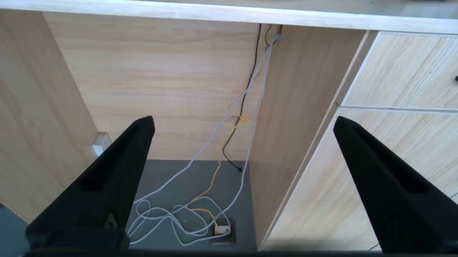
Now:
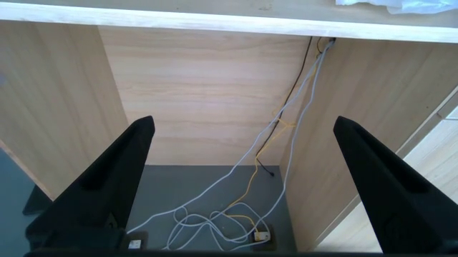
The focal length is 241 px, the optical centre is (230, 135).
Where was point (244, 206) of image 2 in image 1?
[208, 200]
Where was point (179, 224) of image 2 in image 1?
[141, 217]
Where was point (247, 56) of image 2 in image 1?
[198, 49]
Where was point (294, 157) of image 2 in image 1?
[256, 152]
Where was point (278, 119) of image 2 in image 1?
[237, 113]
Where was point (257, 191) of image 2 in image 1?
[222, 186]
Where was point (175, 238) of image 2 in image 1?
[135, 231]
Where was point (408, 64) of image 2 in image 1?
[321, 53]
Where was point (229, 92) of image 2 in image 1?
[186, 86]
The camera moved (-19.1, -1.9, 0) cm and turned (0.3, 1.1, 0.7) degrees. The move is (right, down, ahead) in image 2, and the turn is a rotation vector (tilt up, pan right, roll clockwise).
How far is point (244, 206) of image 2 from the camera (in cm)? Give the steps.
Match in image 1: (208, 200)
Lens distortion: small
Corrected for the turn = (208, 200) rotated by (-0.3, -1.1, -0.7) degrees = (204, 202)
Disparity in x = 204 - 244 = -40 px
Pixels from centre = 204 - 230 = -26 px
Depth = (focal length · move right - pixels from centre · move ahead) / disparity = (241 · (-19.1) - (-26) · 0) / (-40) = (-4603.1 - 0) / (-40) = -4603.1 / (-40) = 115.1 cm
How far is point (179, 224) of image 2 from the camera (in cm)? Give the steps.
Match in image 1: (141, 217)
Lens distortion: small
Corrected for the turn = (141, 217) rotated by (-0.3, -1.1, -0.7) degrees = (137, 220)
Disparity in x = 137 - 179 = -42 px
Pixels from centre = 137 - 230 = -93 px
Depth = (focal length · move right - pixels from centre · move ahead) / disparity = (241 · (-19.1) - (-93) · 0) / (-42) = (-4603.1 - 0) / (-42) = -4603.1 / (-42) = 109.6 cm
